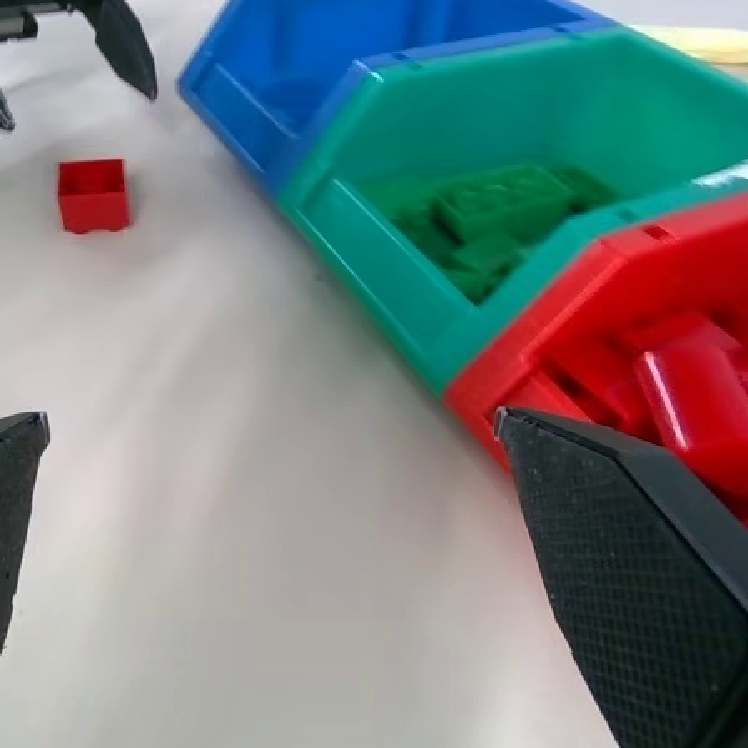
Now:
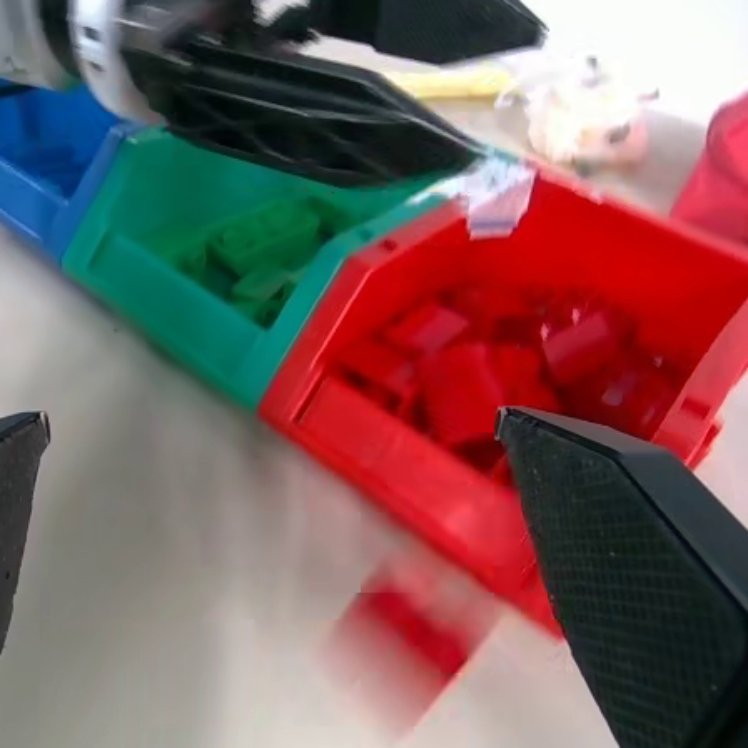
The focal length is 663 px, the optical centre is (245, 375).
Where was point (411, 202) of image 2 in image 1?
[700, 184]
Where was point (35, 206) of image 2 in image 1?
[263, 136]
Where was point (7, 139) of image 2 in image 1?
[252, 65]
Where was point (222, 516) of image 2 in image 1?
[381, 497]
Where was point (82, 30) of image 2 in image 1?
out of view
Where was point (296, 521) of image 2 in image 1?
[461, 525]
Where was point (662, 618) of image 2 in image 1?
on the gripper
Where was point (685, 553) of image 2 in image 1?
on the gripper
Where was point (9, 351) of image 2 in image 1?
[209, 279]
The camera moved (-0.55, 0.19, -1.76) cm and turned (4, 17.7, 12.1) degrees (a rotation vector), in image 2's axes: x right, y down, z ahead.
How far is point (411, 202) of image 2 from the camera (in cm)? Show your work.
In image 1: (700, 184)
Lens distortion: small
Corrected for the turn = (700, 184) rotated by (-4, -17.7, -12.1) degrees = (404, 197)
Parallax in x = 404 - 411 = -7 px, too small to triangulate
Depth ≈ 27.0 cm
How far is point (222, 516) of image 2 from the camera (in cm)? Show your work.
In image 1: (381, 497)
Lens distortion: small
Corrected for the turn = (381, 497) rotated by (-4, -17.7, -12.1) degrees = (203, 533)
Parallax in x = 203 - 222 = -19 px
Pixels from centre = 203 - 245 = -42 px
Depth = (focal length * move right - pixels from centre * move ahead) / parallax = (663 * (-0.55) - (-42) * (-1.76)) / (-19) = (-364.65 - 73.92) / (-19) = -438.57 / (-19) = 23.1 cm
